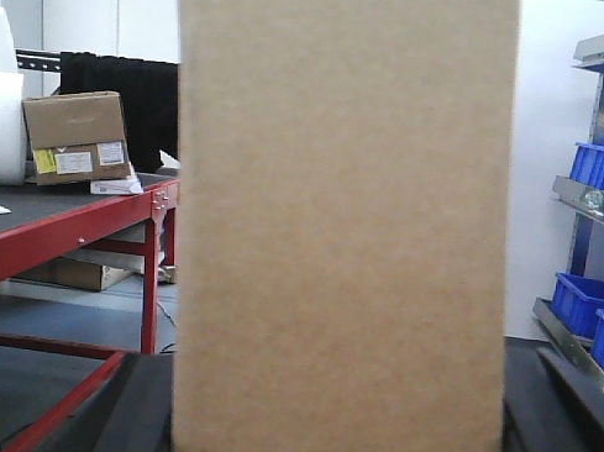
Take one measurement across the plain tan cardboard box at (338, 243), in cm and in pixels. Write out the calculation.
Real size ≈ 4.3 cm
Edges: (180, 242), (506, 246)
Apparent size = √((506 − 180)² + (246 − 242)²) = 326 px
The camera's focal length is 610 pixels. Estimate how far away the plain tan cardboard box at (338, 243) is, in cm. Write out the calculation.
Depth = focal length × real size ÷ apparent size = 610 × 4.3 ÷ 326 = 8.0 cm
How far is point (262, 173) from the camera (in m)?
0.081
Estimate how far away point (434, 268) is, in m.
0.081
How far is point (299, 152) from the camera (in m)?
0.081
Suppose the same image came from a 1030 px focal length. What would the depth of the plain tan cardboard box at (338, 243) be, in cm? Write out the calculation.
Depth = focal length × real size ÷ apparent size = 1030 × 4.3 ÷ 326 = 13.6 cm
